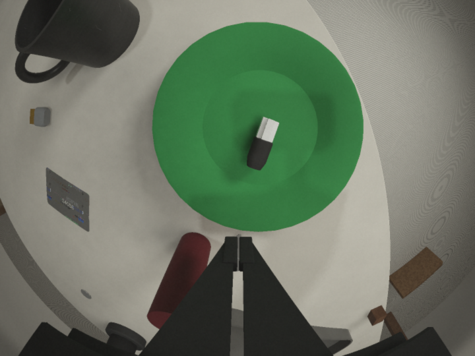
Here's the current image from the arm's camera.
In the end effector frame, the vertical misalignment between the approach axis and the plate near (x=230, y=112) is 7 centimeters up.
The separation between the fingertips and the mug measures 17 centimeters.
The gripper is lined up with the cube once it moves 24 centimeters to the right and 22 centimeters down.
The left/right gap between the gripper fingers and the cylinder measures 4 centimeters to the left.
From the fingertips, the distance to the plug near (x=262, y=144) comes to 6 centimeters.
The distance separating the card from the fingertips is 21 centimeters.
